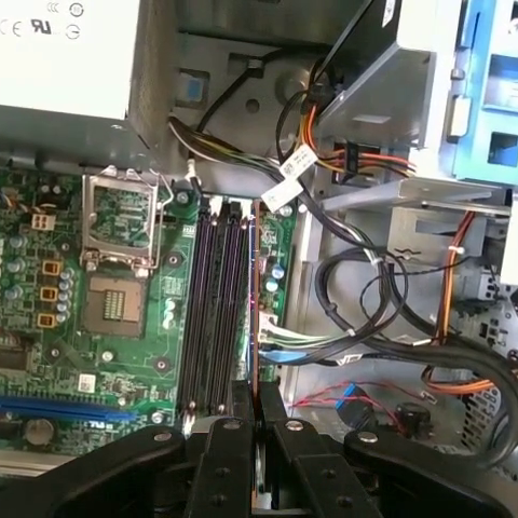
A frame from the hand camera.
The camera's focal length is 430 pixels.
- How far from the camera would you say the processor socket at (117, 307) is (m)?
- about 0.298 m
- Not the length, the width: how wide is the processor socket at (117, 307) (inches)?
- about 1.6 in
